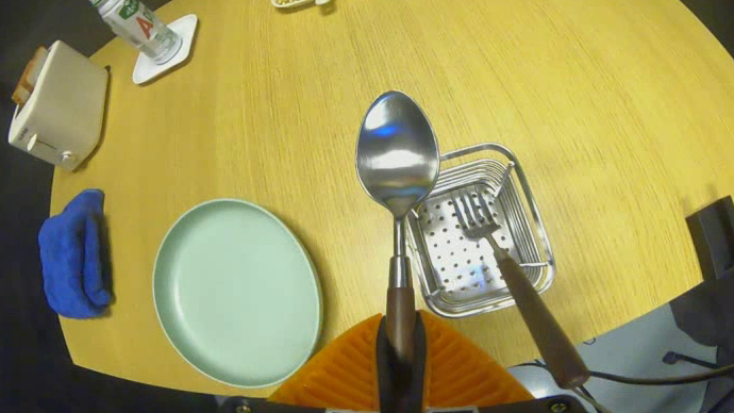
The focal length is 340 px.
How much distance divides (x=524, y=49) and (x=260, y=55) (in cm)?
32.8

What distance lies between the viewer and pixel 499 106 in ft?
0.960

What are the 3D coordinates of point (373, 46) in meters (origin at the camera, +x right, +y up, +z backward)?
(0.004, 0.208, -0.351)

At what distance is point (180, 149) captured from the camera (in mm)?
386

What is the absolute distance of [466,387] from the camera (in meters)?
0.084

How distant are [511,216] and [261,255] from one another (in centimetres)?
22.8

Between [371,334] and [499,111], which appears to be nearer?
[371,334]

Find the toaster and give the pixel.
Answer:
(59, 103)

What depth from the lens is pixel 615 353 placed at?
0.856 meters

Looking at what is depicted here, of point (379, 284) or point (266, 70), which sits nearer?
point (379, 284)

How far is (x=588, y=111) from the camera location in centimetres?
26.3

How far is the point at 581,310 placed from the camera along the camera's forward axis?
230 millimetres

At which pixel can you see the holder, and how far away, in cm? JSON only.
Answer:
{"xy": [448, 248], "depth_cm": 26.7}

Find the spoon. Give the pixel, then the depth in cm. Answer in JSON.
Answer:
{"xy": [399, 182], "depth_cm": 14.6}

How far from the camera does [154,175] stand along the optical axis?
383mm

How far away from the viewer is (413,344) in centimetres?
11.7

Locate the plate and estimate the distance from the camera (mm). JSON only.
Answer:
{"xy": [238, 291], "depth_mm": 315}

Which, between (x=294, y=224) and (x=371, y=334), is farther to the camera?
(x=294, y=224)

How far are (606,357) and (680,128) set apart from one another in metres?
1.086

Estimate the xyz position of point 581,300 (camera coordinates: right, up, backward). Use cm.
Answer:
(17.2, -9.5, -23.2)

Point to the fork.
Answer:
(511, 270)

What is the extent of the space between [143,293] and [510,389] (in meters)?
0.410
